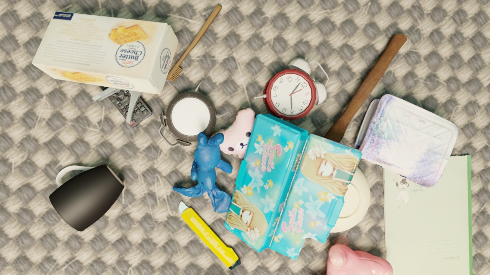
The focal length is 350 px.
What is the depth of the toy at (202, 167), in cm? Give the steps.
Opposite edges: (218, 132), (218, 212)
Actual size across the view: about 14.1 cm
Size in the image = 212 - 132 = 80 px
Depth = focal length * actual size / size in the image = 350 * 14.1 / 80 = 61.7 cm
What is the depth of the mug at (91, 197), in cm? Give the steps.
Opposite edges: (59, 215), (109, 167)
Actual size across the view: about 12.2 cm
Size in the image = sqrt((109 - 59)^2 + (215 - 167)^2) = 69 px
Depth = focal length * actual size / size in the image = 350 * 12.2 / 69 = 61.9 cm
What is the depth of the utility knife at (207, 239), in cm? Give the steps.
Opposite edges: (178, 206), (237, 265)
Actual size across the view: about 15.7 cm
Size in the image = sqrt((237 - 178)^2 + (265 - 206)^2) = 83 px
Depth = focal length * actual size / size in the image = 350 * 15.7 / 83 = 66.2 cm
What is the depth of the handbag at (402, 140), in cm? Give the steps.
Opposite edges: (364, 118), (449, 157)
Actual size across the view: about 17.5 cm
Size in the image = sqrt((449 - 364)^2 + (157 - 118)^2) = 94 px
Depth = focal length * actual size / size in the image = 350 * 17.5 / 94 = 65.2 cm
